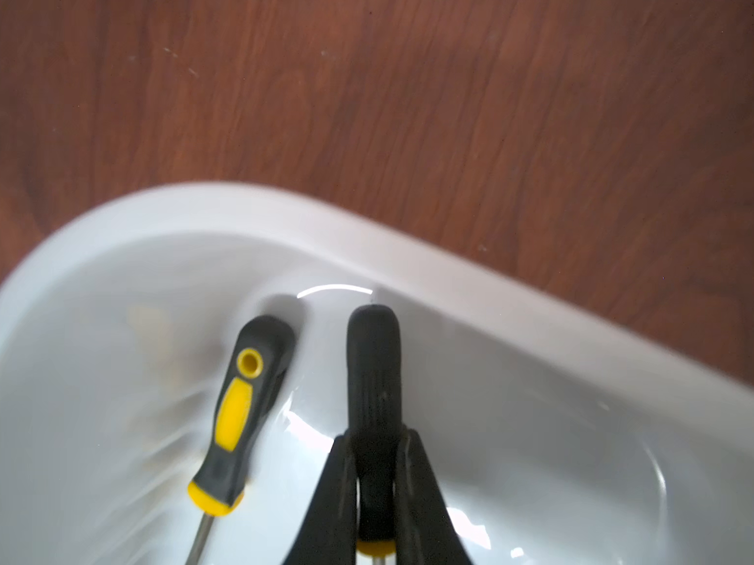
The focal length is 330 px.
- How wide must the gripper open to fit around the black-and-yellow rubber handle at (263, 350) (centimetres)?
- 1.4 centimetres
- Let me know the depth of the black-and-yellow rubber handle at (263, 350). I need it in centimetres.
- 9.3 centimetres
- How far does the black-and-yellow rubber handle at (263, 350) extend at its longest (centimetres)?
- 6.2 centimetres
